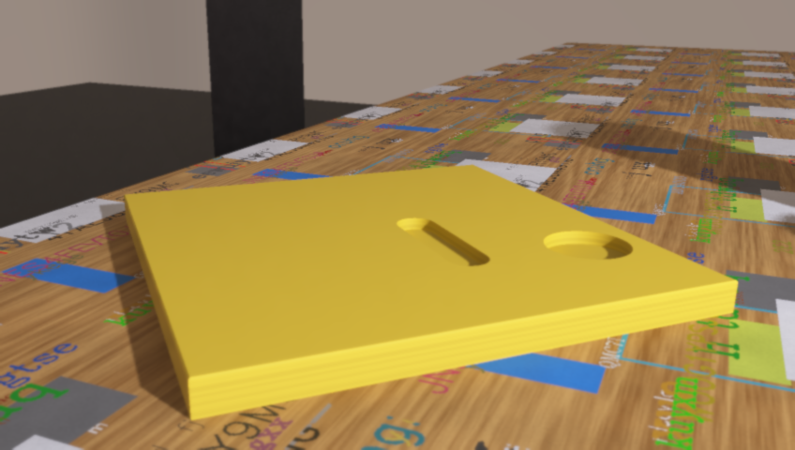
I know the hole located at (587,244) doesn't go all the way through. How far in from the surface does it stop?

5 mm

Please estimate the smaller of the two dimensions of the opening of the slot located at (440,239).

16 mm

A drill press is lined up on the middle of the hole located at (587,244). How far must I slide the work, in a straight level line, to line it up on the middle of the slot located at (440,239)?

56 mm

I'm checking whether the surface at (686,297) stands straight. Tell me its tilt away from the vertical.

0 deg

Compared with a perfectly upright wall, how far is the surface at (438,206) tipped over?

90 deg

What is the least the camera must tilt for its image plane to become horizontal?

73 deg

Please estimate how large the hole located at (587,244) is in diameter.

33 mm

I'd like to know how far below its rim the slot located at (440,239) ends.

5 mm

